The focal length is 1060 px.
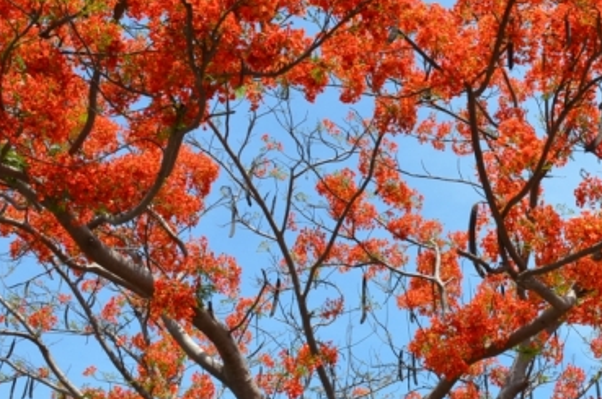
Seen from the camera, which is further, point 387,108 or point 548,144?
point 387,108

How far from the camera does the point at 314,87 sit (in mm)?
7156

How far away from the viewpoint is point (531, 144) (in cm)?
713

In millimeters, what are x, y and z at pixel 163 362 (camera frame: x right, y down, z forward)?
(-1229, 1481, 9798)

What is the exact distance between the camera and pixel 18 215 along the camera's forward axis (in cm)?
901

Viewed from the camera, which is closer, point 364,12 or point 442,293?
point 364,12

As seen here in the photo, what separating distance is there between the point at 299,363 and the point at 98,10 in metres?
3.24

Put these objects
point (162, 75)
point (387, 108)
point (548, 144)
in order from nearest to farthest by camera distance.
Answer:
point (548, 144), point (162, 75), point (387, 108)

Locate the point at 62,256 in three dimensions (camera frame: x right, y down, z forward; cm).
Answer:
(-152, 37, 706)

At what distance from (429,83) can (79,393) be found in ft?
14.4

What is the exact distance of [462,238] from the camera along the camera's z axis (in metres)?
9.46

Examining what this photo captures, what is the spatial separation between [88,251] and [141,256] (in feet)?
7.01

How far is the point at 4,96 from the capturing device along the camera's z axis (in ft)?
21.7

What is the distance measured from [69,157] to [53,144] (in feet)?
0.68

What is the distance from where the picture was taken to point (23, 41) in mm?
6562

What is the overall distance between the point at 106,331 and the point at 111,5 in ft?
13.4

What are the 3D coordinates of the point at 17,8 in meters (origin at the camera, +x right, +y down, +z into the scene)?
(-1.73, -1.18, 6.85)

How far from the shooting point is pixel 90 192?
21.3 feet

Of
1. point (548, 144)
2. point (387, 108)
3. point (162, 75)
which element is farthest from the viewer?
point (387, 108)

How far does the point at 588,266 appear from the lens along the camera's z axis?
6714mm

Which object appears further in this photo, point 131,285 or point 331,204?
point 331,204

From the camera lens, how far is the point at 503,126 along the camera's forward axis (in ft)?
25.3

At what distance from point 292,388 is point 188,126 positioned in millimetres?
3066
